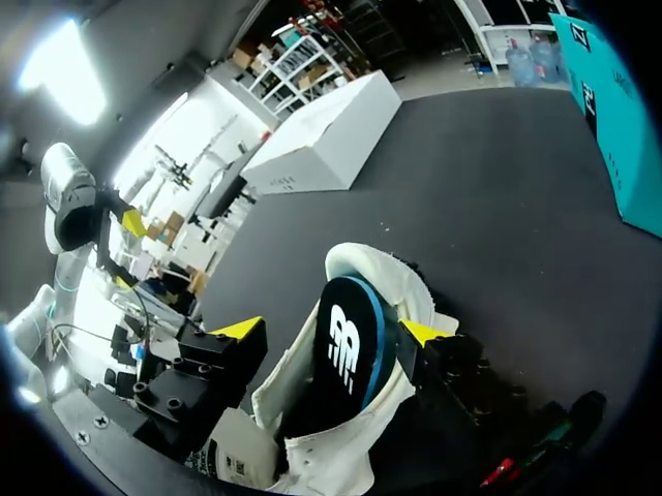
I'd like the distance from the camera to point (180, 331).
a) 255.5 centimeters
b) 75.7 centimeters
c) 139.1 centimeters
c) 139.1 centimeters
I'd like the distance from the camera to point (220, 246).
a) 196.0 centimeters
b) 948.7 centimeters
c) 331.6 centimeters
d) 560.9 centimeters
c) 331.6 centimeters
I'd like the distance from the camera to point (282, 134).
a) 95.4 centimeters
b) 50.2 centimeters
b) 50.2 centimeters
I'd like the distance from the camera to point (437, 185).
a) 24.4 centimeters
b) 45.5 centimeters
a) 24.4 centimeters
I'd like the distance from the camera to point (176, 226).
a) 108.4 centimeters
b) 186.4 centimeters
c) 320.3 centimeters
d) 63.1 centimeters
c) 320.3 centimeters
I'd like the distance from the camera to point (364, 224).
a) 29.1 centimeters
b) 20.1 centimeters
a) 29.1 centimeters
